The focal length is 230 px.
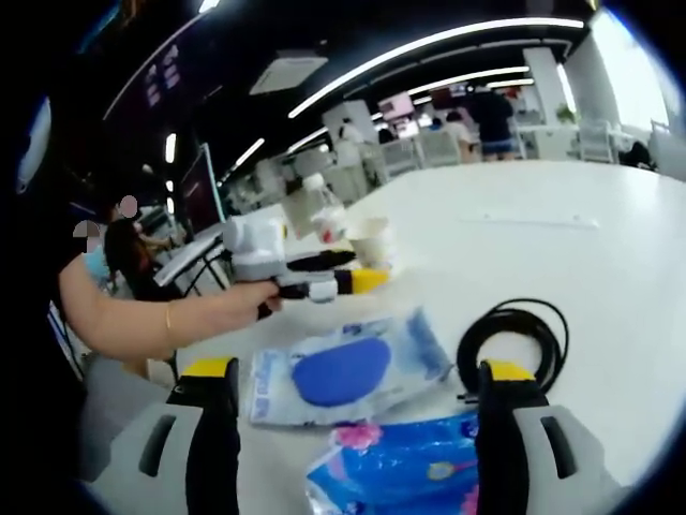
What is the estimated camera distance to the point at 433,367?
0.164 m

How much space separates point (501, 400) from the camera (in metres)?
0.061

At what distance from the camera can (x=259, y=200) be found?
184.79 inches

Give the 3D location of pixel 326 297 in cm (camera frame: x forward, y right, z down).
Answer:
(25.6, -3.1, 4.1)

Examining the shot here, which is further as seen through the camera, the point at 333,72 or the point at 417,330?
the point at 333,72

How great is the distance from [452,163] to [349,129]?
1775mm

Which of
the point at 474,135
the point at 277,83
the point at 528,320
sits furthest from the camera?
the point at 277,83

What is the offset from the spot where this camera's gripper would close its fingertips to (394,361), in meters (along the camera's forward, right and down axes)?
(0.071, 0.028, 0.039)

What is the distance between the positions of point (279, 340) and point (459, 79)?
5630 mm

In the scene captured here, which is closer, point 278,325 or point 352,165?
point 278,325

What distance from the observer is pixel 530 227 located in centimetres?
30.5

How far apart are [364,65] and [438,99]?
1.584 m

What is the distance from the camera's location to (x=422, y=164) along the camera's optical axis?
8.984ft

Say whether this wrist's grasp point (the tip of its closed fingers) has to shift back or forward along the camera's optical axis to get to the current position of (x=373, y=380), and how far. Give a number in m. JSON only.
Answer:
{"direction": "forward", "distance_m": 0.060}

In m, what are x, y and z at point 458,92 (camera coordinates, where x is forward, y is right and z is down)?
(2.201, 1.408, -2.273)

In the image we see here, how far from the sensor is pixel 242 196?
452.7 cm

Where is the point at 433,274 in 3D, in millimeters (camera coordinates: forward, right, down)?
(313, 115, 18)

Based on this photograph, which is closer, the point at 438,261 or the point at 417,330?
the point at 417,330

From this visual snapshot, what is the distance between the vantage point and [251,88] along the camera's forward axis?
2272 mm

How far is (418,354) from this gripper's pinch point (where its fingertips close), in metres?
0.084

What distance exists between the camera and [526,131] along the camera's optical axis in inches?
71.00

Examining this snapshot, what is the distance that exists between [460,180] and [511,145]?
6.745ft

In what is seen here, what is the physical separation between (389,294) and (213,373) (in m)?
0.260

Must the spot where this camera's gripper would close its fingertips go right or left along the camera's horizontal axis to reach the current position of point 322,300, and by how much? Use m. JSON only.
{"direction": "left", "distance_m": 0.047}

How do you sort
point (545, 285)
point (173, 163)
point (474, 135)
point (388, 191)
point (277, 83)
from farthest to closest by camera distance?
point (173, 163) → point (277, 83) → point (474, 135) → point (388, 191) → point (545, 285)

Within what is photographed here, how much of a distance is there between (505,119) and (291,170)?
14.135 ft

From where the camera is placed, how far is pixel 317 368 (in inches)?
8.75
